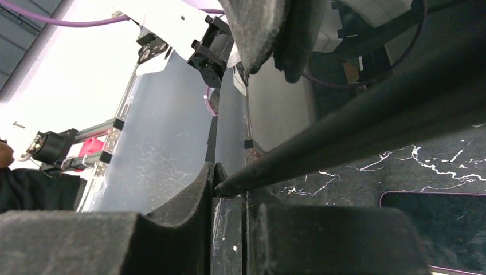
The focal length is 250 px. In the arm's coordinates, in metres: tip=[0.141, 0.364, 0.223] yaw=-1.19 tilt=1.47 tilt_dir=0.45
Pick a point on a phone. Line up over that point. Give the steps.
Phone: pixel (446, 214)
Going straight down, the gripper lands at: (330, 233)
Error right in the picture ≈ 0.117 m
Error up in the picture ≈ 0.001 m
Picture right, in the arm's axes = (cos(yaw), sin(yaw)) = (cos(-1.19), sin(-1.19)) = (0.372, -0.928)
Picture up, in the arm's axes = (-sin(yaw), cos(yaw)) = (0.928, 0.372)
Move = error right * picture right + error up * picture up = 0.117 * (0.372, -0.928) + 0.001 * (0.928, 0.372) = (0.044, -0.108) m
Goal = tip + move = (0.141, 0.364) + (0.044, -0.108) = (0.185, 0.256) m
Length of the move = sqrt(0.044^2 + (-0.108)^2) = 0.117 m
Lined up before the move (within 0.02 m)? 0.117 >= 0.02, so no
